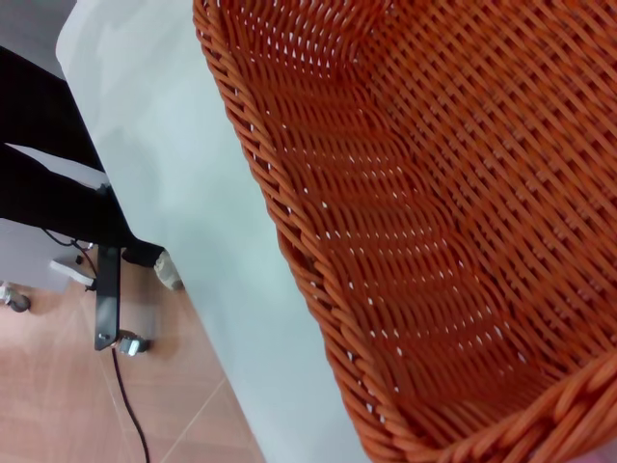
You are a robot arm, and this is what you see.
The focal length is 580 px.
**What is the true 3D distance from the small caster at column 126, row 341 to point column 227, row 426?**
Approximately 49.0 cm

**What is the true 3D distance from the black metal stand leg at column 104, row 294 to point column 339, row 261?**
Approximately 171.2 cm

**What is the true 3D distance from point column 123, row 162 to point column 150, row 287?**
Approximately 138.2 cm

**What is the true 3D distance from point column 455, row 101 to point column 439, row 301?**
Approximately 10.5 cm

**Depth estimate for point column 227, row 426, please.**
Approximately 143.7 cm

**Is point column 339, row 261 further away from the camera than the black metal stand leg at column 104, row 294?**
No

